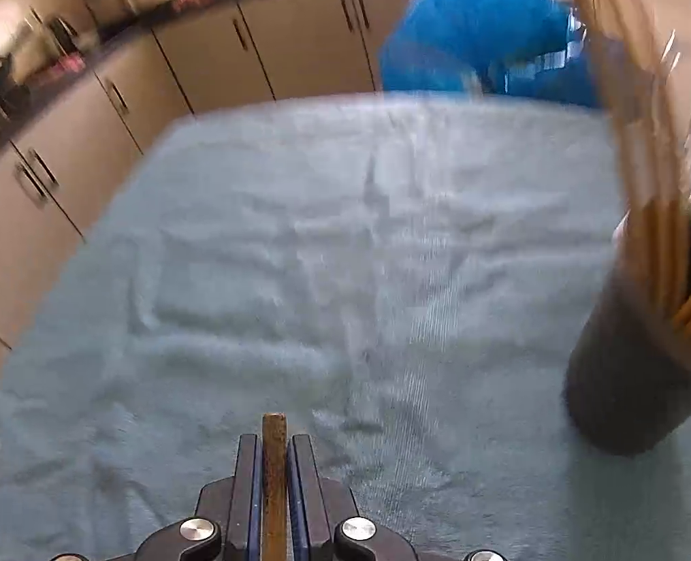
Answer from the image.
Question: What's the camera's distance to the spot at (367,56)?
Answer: Roughly 127.6 centimetres

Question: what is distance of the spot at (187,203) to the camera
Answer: Roughly 37.7 centimetres

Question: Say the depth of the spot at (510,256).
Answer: Roughly 27.3 centimetres

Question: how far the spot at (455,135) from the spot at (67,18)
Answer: Roughly 193.9 centimetres

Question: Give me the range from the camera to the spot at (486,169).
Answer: Roughly 33.9 centimetres

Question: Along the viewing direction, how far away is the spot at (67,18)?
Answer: Roughly 131.5 centimetres

